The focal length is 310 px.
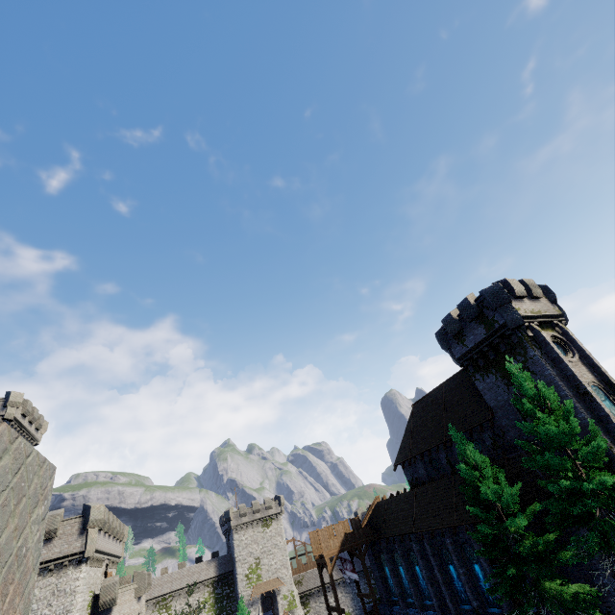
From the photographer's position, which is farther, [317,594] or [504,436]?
[317,594]

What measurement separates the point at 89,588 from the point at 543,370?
42.9 meters

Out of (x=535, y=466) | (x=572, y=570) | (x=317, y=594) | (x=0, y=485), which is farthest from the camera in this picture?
(x=317, y=594)

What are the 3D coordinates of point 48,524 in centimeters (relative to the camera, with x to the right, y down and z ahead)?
(-2303, 1927, 2734)

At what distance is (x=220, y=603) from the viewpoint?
175 ft

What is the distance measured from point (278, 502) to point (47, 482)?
234 ft

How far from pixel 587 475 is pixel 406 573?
23.5 meters

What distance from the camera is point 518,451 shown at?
23422 mm

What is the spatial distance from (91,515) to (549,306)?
147ft

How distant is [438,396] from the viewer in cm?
3338

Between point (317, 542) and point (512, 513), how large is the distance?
22722mm

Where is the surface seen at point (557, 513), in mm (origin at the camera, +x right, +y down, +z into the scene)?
(12764, 10510, 15680)

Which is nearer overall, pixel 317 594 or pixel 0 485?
pixel 0 485

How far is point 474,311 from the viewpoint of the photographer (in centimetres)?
2559

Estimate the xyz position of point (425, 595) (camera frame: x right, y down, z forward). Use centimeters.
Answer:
(1089, 2662, 2844)

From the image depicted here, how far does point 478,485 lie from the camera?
19641 millimetres

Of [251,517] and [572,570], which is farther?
[251,517]

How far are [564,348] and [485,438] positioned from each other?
9437mm

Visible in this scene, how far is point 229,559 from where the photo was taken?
56812mm

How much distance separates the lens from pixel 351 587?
57812 mm

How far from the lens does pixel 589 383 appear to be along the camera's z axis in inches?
842

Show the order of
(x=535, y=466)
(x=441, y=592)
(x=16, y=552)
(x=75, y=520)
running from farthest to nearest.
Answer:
(x=75, y=520) → (x=441, y=592) → (x=535, y=466) → (x=16, y=552)

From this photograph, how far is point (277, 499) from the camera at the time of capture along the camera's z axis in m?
62.7
